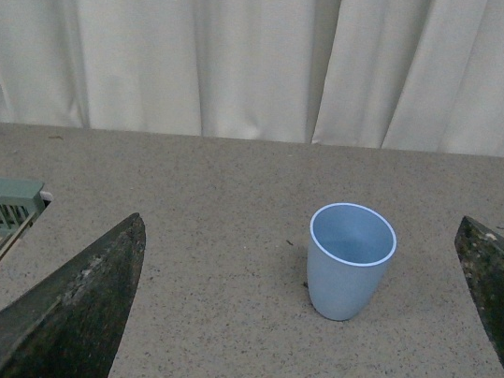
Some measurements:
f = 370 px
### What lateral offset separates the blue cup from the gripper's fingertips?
8.6 centimetres right, more or less.

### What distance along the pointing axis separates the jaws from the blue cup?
21.9 centimetres forward.

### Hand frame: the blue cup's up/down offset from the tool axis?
Should be 21.7 centimetres down.

